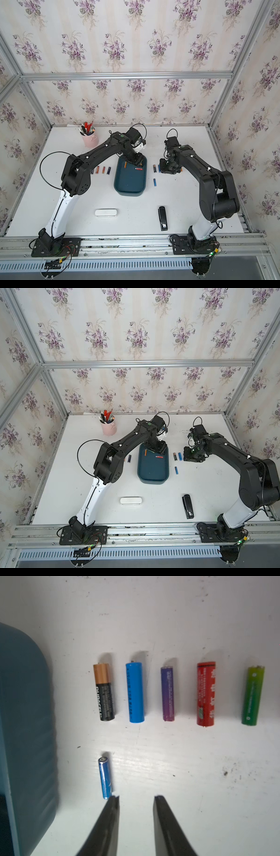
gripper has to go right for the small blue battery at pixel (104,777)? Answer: No
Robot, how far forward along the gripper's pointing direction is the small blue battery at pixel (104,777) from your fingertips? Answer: 2.3 inches forward.
